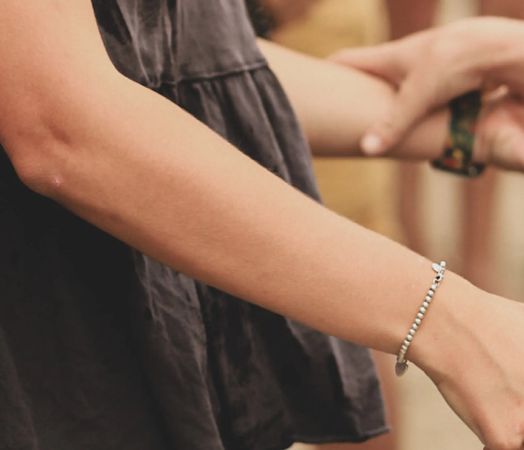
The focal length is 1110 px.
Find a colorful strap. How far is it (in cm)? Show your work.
Position in the image: (462, 136)
Opposite edges: (457, 173), (468, 92)
Size in pixels = sqrt((468 - 457)^2 + (173 - 92)^2) = 82 px
Actual size ≈ 6.0 cm
Distance from the camera = focal length * actual size / size in pixels = 1110 * 6.0 / 82 = 81.2 cm
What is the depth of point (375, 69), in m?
0.850
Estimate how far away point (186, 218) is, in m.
0.584
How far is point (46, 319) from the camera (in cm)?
62.7
